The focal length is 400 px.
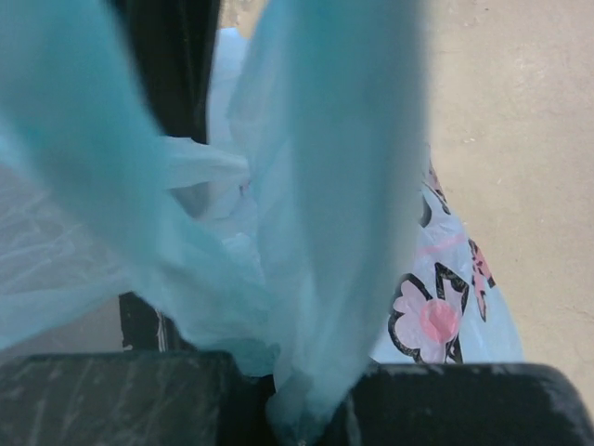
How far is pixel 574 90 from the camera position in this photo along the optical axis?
1.095 feet

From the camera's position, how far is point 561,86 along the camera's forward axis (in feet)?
1.10

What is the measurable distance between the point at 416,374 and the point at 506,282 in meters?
0.33

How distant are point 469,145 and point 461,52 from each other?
0.09 metres

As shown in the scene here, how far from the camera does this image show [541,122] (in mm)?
337

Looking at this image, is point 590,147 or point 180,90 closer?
point 180,90

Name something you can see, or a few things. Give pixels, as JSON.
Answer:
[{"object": "blue strip", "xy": [340, 186]}]

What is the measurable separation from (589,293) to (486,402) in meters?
0.35

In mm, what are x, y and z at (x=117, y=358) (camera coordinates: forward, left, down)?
(34, 15, 12)

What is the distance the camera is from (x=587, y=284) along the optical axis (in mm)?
308

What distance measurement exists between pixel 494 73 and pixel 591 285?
7.61 inches

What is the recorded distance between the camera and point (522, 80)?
34.7cm

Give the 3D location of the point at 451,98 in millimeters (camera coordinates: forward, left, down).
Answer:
(363, -139, -112)

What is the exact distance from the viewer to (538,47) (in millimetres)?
347

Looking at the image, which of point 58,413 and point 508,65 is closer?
point 58,413

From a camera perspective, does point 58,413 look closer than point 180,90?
Yes

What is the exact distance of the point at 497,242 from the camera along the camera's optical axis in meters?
0.33

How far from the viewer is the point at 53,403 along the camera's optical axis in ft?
0.10
